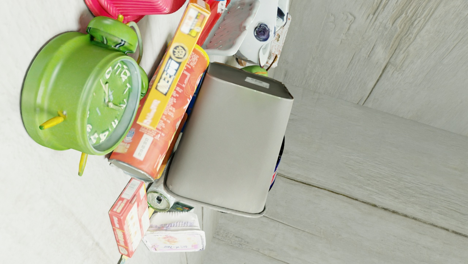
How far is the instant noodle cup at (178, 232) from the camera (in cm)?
78.4
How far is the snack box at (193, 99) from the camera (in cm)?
75.6
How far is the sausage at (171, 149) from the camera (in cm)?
68.0
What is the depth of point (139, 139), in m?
0.468
